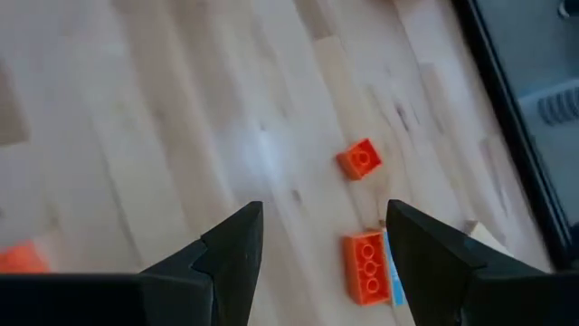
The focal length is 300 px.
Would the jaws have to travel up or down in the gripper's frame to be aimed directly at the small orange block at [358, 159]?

down

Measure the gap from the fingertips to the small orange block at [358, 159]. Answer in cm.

19.0 cm

